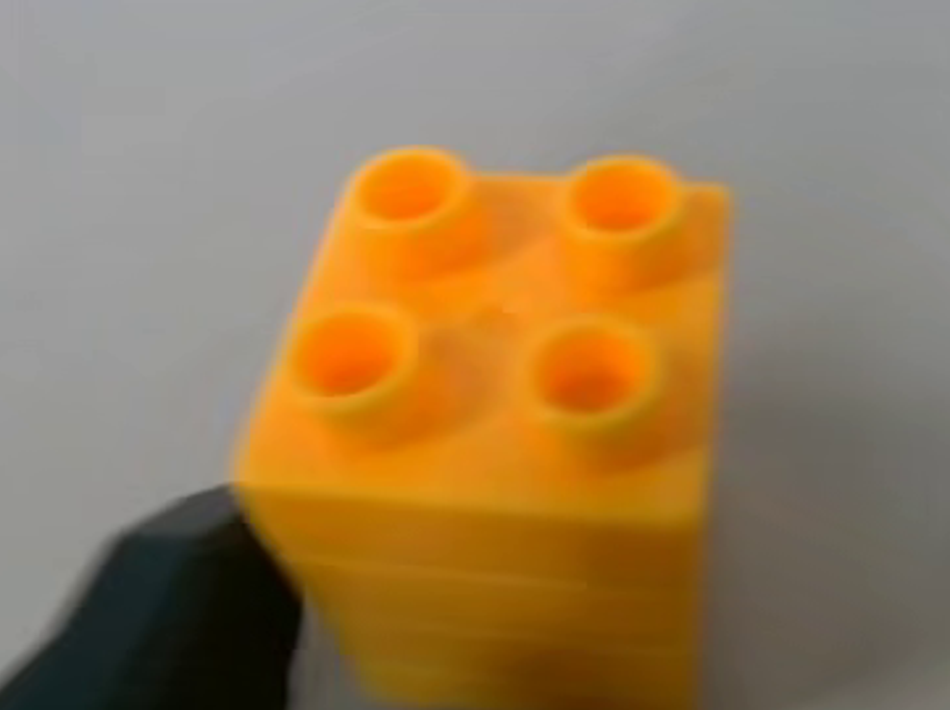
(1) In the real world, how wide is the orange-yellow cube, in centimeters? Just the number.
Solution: 3.1
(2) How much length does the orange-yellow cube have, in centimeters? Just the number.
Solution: 4.6
